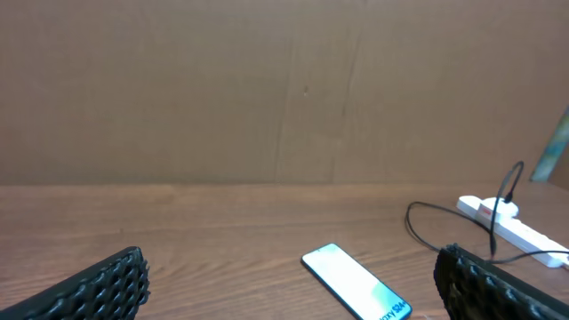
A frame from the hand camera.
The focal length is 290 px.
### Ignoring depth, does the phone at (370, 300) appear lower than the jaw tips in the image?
Yes.

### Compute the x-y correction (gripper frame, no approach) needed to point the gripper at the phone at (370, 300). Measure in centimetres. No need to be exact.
Move 12 centimetres right and 27 centimetres down.

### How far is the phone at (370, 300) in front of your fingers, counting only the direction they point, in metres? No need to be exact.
It's 0.20 metres.

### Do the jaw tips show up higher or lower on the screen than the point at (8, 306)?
The jaw tips are higher in the image.

